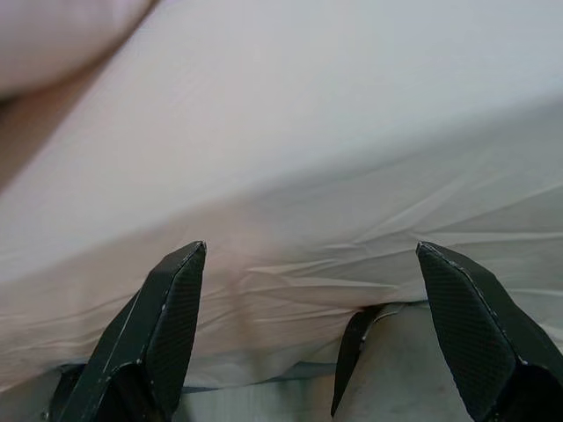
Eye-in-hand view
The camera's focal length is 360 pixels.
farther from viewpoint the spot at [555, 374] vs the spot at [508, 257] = spot at [508, 257]
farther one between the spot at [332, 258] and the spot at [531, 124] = spot at [332, 258]
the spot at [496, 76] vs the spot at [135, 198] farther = spot at [135, 198]
